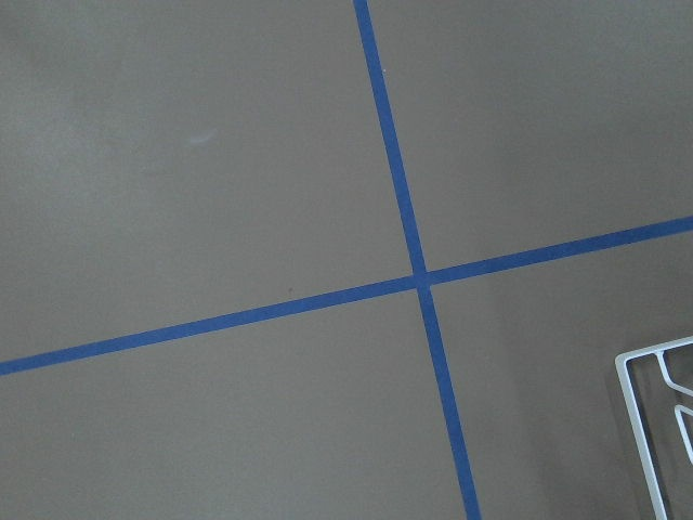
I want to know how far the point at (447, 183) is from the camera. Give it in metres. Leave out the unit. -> 0.375
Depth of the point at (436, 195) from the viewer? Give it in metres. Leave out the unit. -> 0.375
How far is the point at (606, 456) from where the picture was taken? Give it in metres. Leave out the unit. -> 0.352
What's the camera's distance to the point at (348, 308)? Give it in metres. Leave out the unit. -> 0.377
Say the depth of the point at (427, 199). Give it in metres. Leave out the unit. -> 0.376
